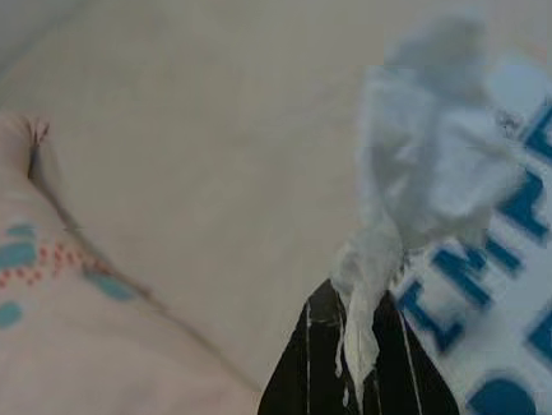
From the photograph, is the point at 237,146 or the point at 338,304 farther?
the point at 237,146

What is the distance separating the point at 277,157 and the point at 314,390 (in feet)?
1.015

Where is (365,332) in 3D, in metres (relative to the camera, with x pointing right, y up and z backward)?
(0.014, -0.019, -0.080)

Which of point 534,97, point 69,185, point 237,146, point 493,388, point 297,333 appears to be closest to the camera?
point 297,333

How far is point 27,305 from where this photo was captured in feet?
0.951

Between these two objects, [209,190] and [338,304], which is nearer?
[338,304]

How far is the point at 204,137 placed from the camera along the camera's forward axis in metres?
0.454

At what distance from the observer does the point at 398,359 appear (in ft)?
0.256

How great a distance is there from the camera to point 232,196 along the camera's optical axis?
0.386m

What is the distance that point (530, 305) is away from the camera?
20.4 cm

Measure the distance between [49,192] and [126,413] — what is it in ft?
1.334

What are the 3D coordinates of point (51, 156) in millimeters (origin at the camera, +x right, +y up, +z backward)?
(-274, 62, -648)

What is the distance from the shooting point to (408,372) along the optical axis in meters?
0.076

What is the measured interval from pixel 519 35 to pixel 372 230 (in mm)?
257

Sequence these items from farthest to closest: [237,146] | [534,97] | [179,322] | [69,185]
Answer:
1. [69,185]
2. [237,146]
3. [179,322]
4. [534,97]

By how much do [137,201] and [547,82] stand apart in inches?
13.52

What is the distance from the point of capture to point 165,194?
44.5cm

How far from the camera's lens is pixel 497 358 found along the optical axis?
203 mm

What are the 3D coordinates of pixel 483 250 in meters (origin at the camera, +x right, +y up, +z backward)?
(0.093, -0.020, -0.229)

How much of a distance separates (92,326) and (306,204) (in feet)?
0.471

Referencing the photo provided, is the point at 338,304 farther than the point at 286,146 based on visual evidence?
No

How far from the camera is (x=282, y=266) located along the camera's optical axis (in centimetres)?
31.9

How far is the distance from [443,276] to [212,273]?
169mm
